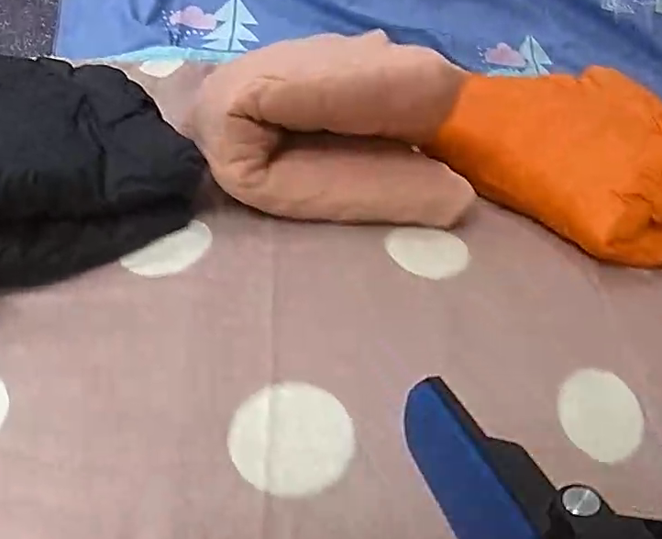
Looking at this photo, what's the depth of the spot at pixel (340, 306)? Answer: 36 centimetres
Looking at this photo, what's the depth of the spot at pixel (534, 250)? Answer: 43 centimetres
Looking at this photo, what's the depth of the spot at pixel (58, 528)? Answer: 22 centimetres
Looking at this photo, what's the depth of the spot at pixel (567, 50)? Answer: 101 centimetres
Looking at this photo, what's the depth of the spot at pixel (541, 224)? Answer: 47 centimetres
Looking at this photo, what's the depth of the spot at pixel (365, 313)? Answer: 35 centimetres
